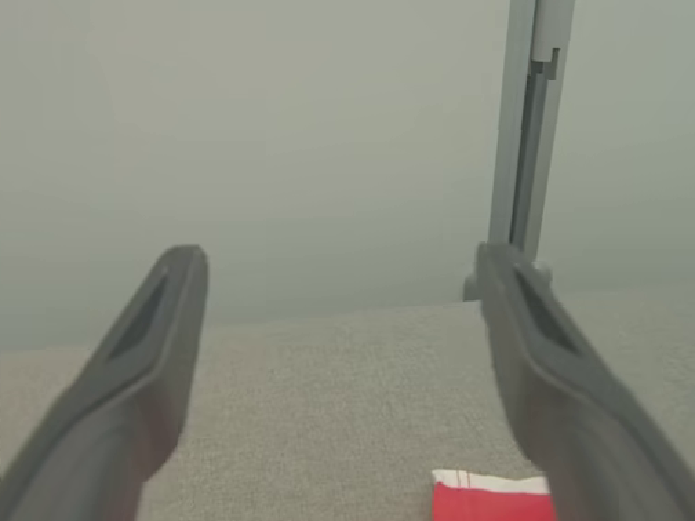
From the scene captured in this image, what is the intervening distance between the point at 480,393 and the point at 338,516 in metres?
0.122

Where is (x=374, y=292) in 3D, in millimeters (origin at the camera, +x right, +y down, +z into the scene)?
(32, 38, 799)

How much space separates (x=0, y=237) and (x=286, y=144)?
0.302 meters

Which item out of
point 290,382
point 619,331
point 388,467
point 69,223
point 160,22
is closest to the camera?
point 388,467

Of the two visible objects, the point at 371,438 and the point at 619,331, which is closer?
the point at 371,438

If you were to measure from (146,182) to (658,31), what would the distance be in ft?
1.903

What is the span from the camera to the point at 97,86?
63.7cm

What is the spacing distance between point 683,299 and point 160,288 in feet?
1.646

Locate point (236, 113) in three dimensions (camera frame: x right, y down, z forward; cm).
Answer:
(-11.2, -14.8, 67.8)

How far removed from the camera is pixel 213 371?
0.431 metres

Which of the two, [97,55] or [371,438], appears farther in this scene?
[97,55]

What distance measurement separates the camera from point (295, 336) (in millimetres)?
472

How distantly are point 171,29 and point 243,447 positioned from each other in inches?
16.95

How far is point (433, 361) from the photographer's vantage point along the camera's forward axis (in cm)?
43.2

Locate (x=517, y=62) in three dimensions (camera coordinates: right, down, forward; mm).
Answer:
(185, -215, 721)

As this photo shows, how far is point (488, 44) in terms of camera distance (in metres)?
0.702

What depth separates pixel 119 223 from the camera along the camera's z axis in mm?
700

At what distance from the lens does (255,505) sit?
1.057 ft

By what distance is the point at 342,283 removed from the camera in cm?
78.9

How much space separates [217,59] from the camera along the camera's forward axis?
650mm

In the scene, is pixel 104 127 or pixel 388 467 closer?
pixel 388 467

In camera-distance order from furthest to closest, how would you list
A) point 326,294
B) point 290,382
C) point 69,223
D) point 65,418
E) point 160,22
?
point 326,294 → point 69,223 → point 160,22 → point 290,382 → point 65,418

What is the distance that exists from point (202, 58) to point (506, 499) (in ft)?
1.644
